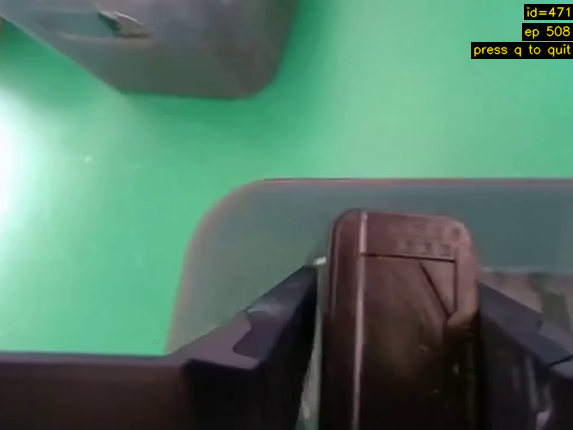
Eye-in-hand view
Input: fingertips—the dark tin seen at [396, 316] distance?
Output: About 25 mm
